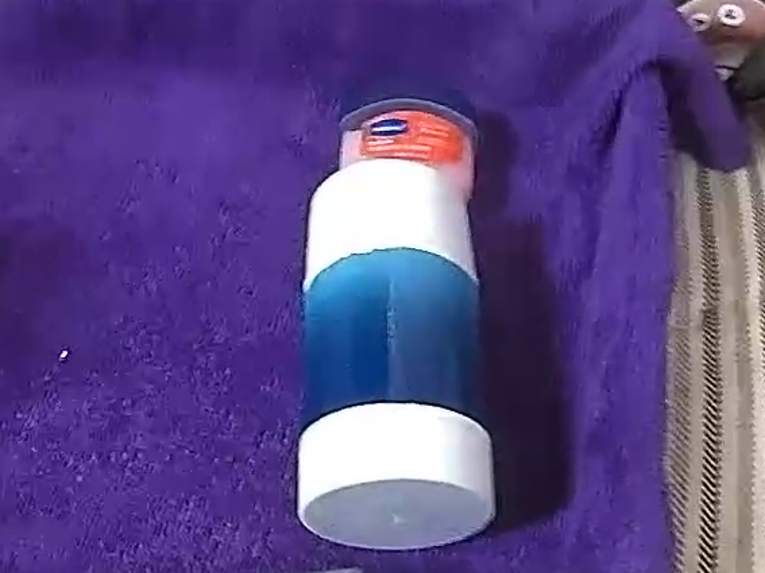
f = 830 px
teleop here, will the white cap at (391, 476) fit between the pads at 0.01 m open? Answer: No
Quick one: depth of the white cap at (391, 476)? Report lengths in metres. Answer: 0.136 m
